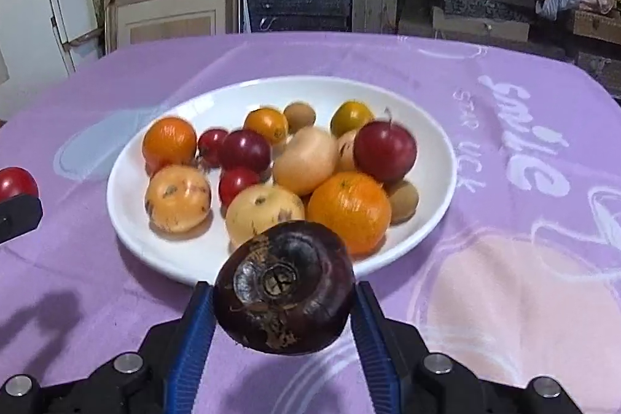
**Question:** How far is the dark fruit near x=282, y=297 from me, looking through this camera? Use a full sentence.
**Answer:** Along the camera's viewing axis, the dark fruit near x=282, y=297 is 4.2in out.

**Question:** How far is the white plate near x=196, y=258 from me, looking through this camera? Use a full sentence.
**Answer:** Along the camera's viewing axis, the white plate near x=196, y=258 is 9.2in out.

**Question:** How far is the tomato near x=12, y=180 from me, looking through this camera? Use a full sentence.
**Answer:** Along the camera's viewing axis, the tomato near x=12, y=180 is 5.8in out.

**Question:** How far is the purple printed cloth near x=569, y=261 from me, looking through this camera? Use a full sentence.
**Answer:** Along the camera's viewing axis, the purple printed cloth near x=569, y=261 is 8.0in out.

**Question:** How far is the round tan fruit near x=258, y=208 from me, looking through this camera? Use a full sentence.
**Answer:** Along the camera's viewing axis, the round tan fruit near x=258, y=208 is 8.2in out.

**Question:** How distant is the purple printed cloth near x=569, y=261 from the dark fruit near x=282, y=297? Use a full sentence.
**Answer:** In the real scene, the dark fruit near x=282, y=297 and the purple printed cloth near x=569, y=261 are separated by 8.8in, point to point.

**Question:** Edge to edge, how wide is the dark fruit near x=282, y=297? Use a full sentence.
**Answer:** The real width of the dark fruit near x=282, y=297 is roughly 1.7in.

